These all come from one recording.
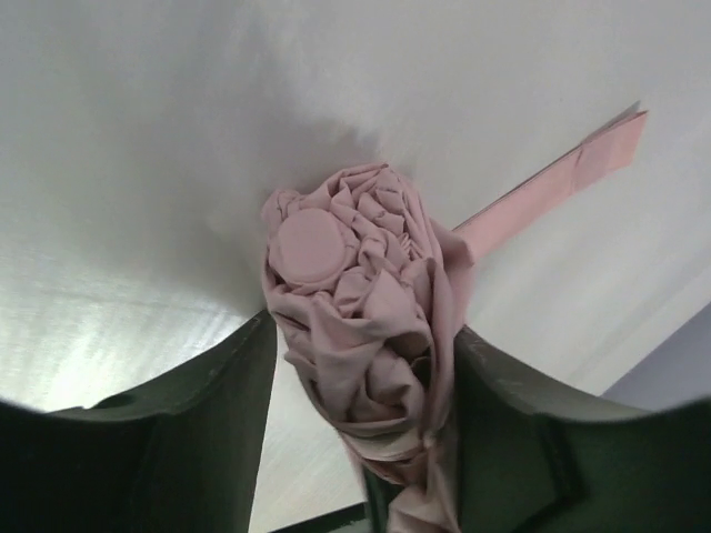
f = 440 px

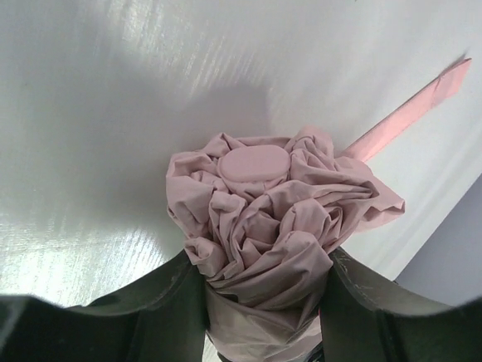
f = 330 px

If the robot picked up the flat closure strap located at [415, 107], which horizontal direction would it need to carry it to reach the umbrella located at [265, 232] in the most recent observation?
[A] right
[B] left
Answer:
B
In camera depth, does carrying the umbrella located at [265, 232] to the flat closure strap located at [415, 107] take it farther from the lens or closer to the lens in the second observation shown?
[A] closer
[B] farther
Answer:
B
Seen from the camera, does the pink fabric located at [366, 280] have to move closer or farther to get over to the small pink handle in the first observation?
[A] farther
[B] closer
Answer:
A
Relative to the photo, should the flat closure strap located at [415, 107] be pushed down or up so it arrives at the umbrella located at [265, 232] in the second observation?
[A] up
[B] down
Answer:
B
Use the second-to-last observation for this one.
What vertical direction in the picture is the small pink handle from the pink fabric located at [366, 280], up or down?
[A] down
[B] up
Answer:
B
